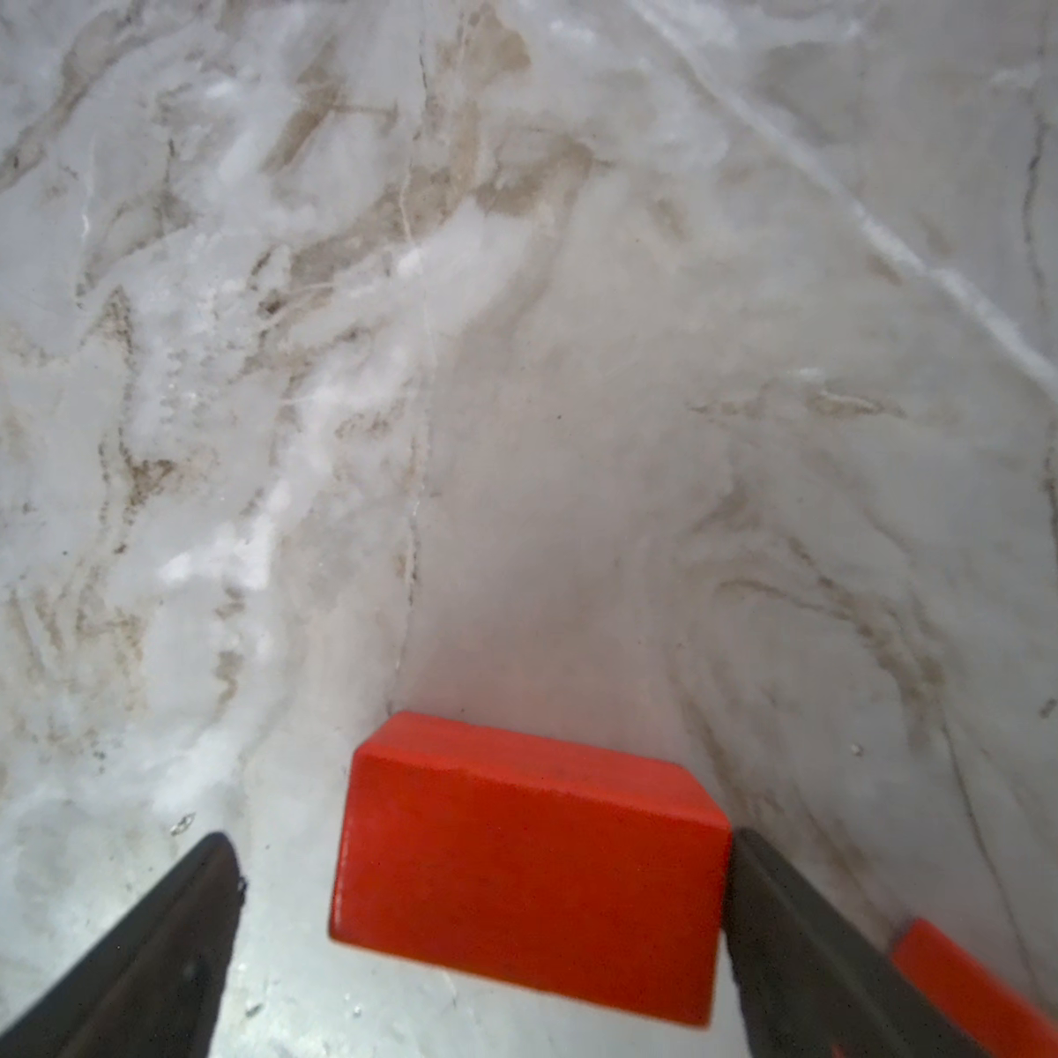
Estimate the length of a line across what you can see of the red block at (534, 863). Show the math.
Physical size ≈ 5.9 cm
Edge pixels: (344, 825), (721, 902)
Size in the image = sqrt((721 - 344)^2 + (902 - 825)^2) = 385 px
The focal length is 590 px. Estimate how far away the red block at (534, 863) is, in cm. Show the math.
Depth = focal length * physical size / size in the image = 590 * 5.9 / 385 = 9.0 cm
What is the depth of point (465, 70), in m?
0.136
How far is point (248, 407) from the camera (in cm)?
13.4
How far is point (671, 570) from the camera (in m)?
0.121
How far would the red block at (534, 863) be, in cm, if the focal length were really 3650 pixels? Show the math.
Depth = focal length * physical size / size in the image = 3650 * 5.9 / 385 = 55.9 cm
